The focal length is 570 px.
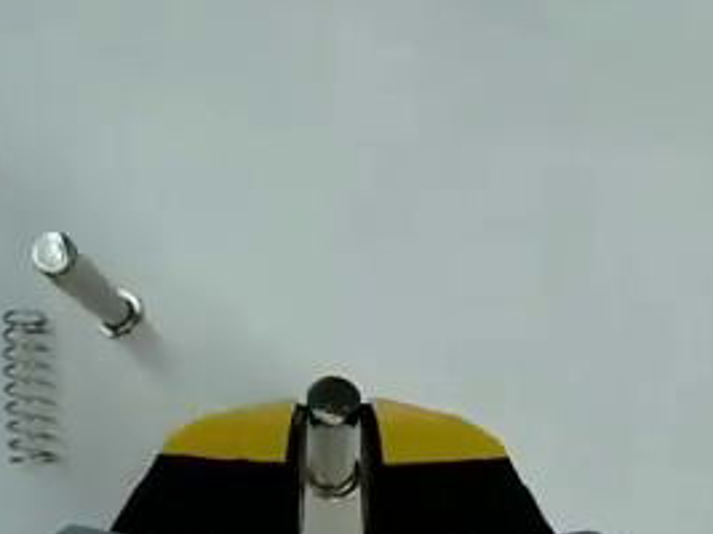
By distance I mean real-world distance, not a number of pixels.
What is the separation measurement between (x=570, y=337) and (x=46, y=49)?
0.823 feet

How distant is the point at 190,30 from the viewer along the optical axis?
227mm

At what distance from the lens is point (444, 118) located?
0.220 metres

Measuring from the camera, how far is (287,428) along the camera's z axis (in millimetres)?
100

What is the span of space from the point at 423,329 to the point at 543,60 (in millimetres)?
139

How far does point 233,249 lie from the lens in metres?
0.193

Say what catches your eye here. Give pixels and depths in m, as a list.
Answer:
- gripped pin [335,404]: 0.123 m

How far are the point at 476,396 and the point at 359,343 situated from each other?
0.043 meters

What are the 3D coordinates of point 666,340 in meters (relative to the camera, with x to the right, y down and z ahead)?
(0.117, 0.032, 0.193)

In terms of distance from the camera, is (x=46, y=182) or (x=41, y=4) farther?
(x=41, y=4)

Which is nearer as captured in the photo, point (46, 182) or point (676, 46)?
point (46, 182)

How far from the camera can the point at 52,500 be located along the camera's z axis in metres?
0.155

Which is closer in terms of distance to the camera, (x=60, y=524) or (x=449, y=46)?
(x=60, y=524)

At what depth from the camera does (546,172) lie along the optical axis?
215mm

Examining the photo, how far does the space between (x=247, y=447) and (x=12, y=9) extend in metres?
0.257

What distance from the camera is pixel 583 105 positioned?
229mm

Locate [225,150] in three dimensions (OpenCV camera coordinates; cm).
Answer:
(-4.9, -4.3, 20.6)

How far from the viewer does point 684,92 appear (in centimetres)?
23.9
